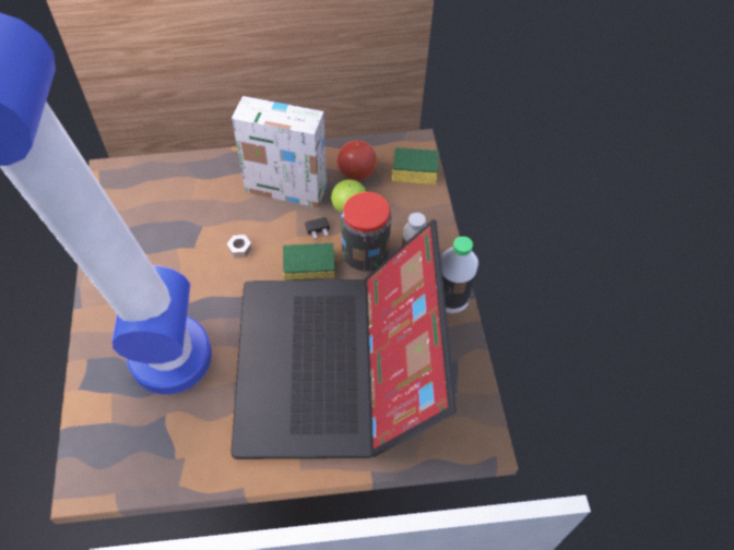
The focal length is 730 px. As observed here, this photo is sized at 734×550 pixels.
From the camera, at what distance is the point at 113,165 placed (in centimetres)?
150.7

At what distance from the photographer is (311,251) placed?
53.50 inches

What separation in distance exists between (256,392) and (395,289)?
0.959 ft

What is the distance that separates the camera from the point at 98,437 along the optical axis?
1.178 m

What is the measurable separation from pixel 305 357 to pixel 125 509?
0.376m

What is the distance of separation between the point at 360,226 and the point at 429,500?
0.903 metres

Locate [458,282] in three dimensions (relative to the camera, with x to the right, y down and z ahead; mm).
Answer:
(154, 12, 1239)

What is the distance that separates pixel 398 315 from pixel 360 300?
0.129m

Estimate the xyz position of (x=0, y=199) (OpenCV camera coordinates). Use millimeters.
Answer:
(-1223, -254, 2373)

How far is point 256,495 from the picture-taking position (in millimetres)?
1133

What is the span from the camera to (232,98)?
163.0 cm

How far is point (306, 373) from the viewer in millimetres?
1237

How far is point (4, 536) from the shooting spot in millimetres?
1777

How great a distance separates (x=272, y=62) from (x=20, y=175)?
862 mm

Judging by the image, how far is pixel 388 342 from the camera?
121.3 centimetres

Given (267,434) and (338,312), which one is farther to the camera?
(338,312)

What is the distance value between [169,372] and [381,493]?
85.0 cm

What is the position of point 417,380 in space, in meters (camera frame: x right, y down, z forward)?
(0.077, 0.160, 1.109)

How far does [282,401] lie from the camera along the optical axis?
1.209 m
